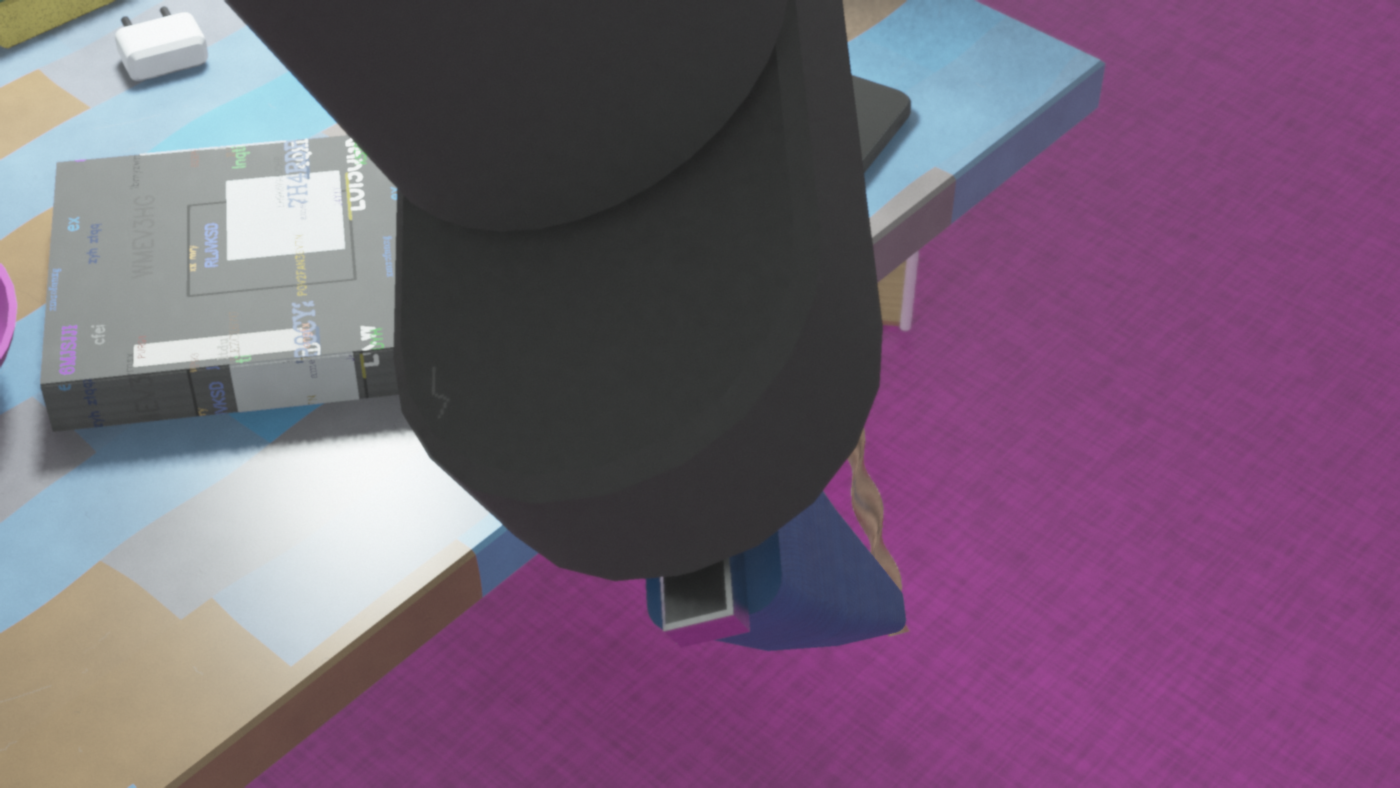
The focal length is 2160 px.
Straight-line distance, the spot at pixel (776, 447) to the charger at (161, 45): 833 millimeters.
The camera's distance to the charger at (161, 45) comes out to 1004 millimeters.
The depth gap between the spot at pixel (676, 483) and the farther book at (218, 283) is 646 millimeters.
The camera's distance to the spot at pixel (776, 447) comes out to 230 millimeters.
